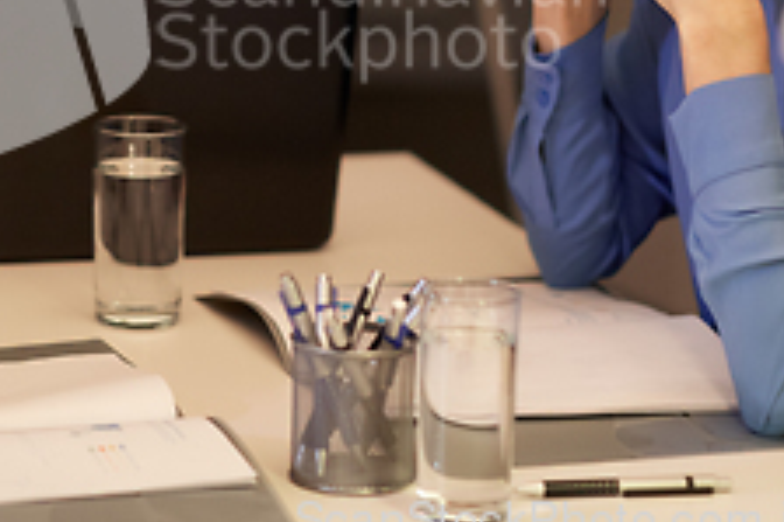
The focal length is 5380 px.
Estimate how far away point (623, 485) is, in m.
3.48
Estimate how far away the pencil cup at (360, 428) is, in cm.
348.9
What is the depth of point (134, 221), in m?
3.83
